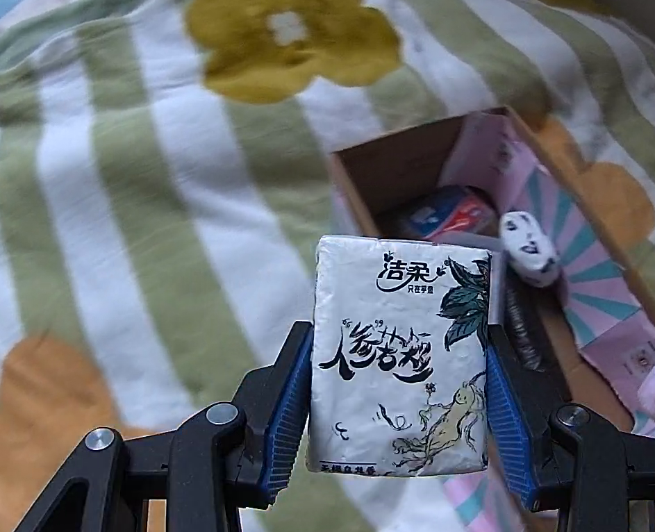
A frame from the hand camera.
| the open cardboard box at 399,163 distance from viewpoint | 355 mm |
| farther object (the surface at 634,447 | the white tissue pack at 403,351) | the white tissue pack at 403,351 |
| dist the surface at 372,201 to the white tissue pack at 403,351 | 286 mm |
